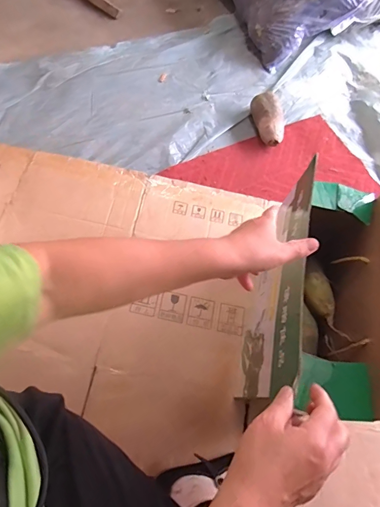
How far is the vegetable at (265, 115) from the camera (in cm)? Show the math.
Edges: (259, 93), (278, 144)
Physical size ≈ 14.7 cm
Size in pixels = √((278 − 259)² + (144 − 93)²) = 54 px
Focal length ≈ 360 px
Distance from the camera = focal length × physical size / size in pixels = 360 × 14.7 / 54 = 98.0 cm
